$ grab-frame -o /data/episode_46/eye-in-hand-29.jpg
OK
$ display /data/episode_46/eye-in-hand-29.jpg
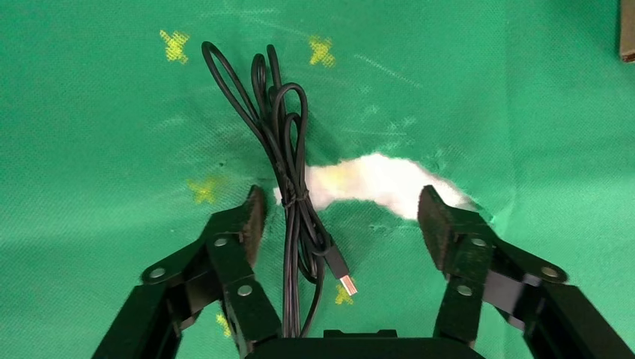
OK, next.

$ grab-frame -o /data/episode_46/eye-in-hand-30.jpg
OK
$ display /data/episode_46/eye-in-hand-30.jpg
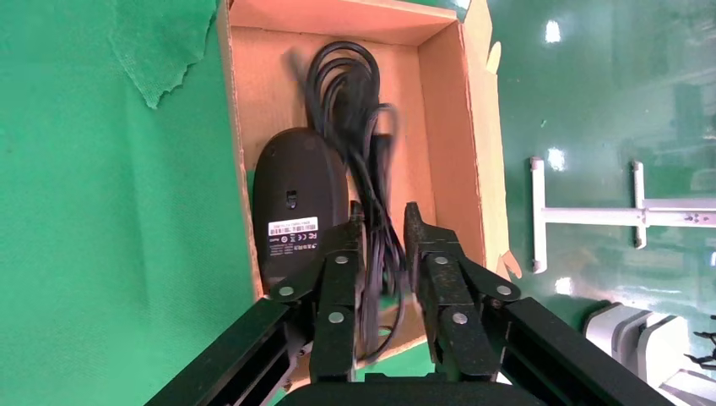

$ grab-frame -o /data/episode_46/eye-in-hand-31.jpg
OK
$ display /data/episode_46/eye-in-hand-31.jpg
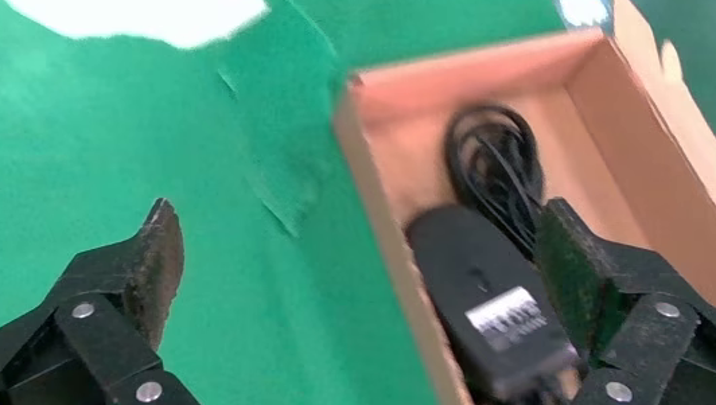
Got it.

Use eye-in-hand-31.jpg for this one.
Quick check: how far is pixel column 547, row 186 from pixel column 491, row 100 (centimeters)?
The distance is about 7 cm.
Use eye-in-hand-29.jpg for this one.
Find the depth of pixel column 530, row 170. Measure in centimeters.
Approximately 18 cm.
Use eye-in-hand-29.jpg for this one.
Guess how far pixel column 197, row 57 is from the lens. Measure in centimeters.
Depth: 15 cm.
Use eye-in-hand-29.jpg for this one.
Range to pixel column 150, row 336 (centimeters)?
The depth is 8 cm.
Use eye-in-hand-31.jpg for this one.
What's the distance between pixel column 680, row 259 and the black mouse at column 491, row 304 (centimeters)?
Around 15 cm.
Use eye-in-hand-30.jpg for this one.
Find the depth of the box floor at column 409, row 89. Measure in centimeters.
About 33 cm.
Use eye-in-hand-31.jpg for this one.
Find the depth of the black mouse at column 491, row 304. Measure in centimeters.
Roughly 31 cm.
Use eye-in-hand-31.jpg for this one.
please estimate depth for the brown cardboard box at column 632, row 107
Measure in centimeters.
Around 38 cm.
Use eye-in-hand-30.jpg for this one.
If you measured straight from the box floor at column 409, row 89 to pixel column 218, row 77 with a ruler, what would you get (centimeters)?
About 16 cm, straight-line.
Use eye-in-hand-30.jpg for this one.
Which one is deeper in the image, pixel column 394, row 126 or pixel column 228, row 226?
Pixel column 394, row 126.
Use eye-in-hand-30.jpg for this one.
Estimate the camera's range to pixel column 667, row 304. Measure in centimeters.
185 cm.
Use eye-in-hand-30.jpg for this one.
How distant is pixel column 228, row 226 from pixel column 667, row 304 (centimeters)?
I'd say 234 cm.
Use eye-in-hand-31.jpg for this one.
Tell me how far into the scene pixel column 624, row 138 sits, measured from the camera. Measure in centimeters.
39 cm from the camera.
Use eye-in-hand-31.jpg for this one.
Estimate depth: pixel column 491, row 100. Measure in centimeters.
That's 39 cm.
